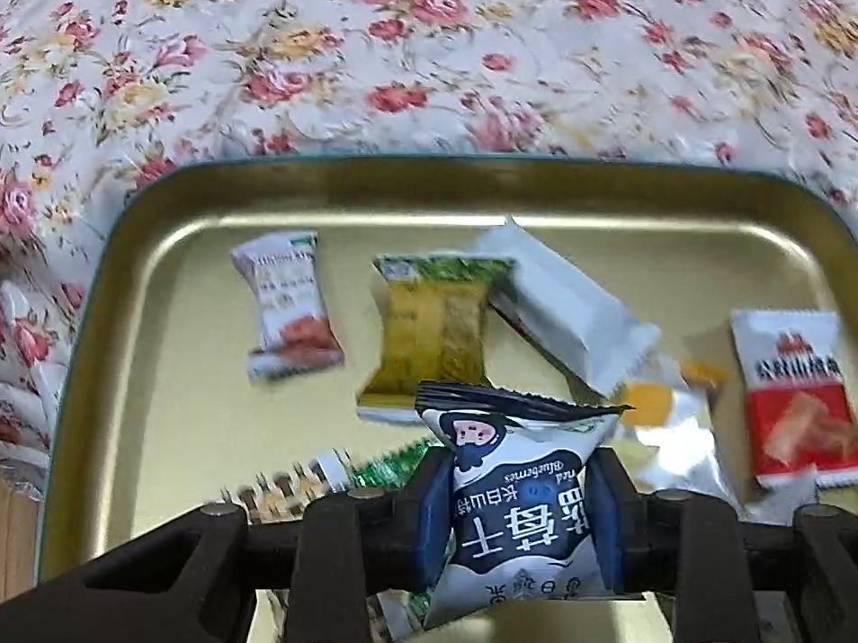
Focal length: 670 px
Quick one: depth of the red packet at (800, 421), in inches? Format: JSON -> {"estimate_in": 9.5}
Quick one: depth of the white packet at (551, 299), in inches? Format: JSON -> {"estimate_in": 9.8}
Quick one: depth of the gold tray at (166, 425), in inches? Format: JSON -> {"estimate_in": 9.0}
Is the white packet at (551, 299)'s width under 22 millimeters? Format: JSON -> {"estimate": false}
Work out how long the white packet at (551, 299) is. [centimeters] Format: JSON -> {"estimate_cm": 7.9}
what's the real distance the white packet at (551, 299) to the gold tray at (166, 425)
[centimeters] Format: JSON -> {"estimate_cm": 15.6}
